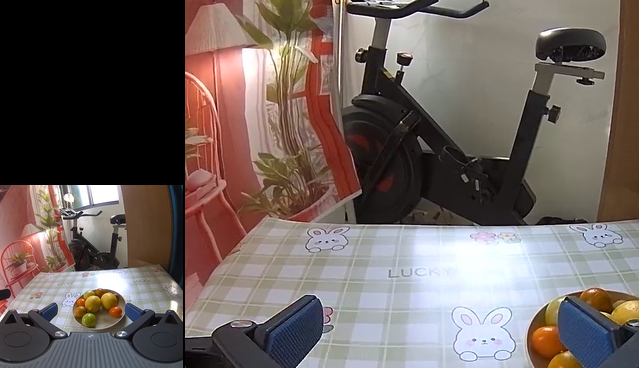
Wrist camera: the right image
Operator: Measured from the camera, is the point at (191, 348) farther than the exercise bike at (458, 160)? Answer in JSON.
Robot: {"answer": false}
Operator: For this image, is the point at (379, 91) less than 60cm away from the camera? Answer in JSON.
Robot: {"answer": false}
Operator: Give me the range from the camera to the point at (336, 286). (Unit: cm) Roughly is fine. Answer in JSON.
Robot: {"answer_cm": 53}
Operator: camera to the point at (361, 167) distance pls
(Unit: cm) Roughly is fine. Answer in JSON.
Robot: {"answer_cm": 150}
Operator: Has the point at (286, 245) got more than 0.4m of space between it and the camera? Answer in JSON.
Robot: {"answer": true}
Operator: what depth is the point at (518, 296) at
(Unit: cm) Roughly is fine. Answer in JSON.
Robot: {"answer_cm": 50}
